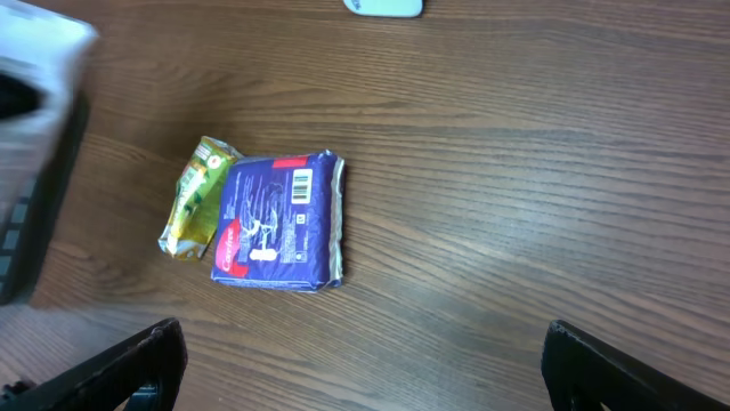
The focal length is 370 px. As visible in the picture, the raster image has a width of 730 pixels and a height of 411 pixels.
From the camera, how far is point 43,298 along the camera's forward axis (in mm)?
530

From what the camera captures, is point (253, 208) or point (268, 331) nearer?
point (253, 208)

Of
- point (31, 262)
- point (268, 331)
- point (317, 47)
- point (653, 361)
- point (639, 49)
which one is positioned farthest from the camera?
point (31, 262)

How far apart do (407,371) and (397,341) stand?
2.8cm

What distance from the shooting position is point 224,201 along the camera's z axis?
0.371 meters

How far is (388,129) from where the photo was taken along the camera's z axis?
38.2cm

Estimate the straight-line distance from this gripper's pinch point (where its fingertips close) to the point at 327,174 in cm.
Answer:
25.9

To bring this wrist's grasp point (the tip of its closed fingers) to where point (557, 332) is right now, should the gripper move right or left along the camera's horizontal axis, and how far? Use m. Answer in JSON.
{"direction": "right", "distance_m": 0.047}

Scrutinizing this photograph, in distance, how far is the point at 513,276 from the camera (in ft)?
1.058

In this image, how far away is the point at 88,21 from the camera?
0.584 metres

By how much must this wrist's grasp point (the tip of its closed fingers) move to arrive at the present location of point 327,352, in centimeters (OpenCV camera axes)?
(-3.4, 11.4, 27.7)

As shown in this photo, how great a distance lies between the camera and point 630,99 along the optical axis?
1.018 feet

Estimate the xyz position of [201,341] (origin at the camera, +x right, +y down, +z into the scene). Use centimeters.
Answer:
(-18.5, 16.0, 42.6)

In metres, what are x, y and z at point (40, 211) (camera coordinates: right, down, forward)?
(-0.456, 0.011, 0.521)

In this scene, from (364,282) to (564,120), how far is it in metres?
0.237

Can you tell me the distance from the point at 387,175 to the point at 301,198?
9.2 cm

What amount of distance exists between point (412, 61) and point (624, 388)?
365 millimetres

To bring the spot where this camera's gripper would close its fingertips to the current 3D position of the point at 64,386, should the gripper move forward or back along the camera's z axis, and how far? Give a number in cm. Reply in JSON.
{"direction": "back", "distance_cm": 3.4}

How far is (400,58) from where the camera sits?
388mm

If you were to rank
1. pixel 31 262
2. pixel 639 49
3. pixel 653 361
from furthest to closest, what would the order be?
pixel 31 262, pixel 639 49, pixel 653 361

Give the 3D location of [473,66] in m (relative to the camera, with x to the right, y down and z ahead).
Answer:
(0.110, -0.133, 0.360)

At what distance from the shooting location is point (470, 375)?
0.324m

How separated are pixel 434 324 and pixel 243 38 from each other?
0.407 metres

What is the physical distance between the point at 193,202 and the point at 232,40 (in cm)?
22.2

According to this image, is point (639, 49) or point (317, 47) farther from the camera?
point (317, 47)

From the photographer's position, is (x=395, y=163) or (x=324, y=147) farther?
(x=324, y=147)

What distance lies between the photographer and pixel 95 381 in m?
0.065
